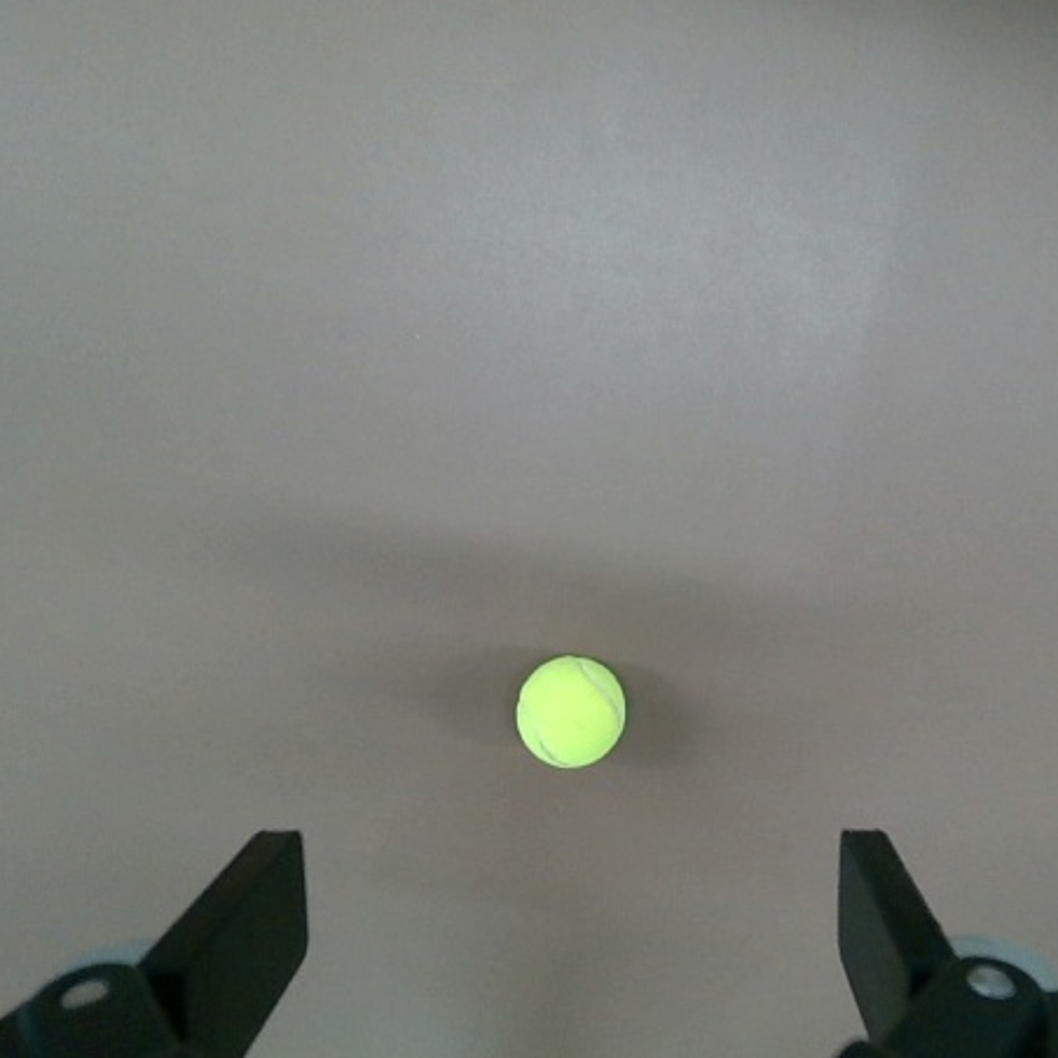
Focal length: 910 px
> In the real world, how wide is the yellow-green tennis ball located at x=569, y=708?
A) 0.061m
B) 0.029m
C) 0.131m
A
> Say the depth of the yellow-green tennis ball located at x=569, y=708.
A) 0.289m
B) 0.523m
B
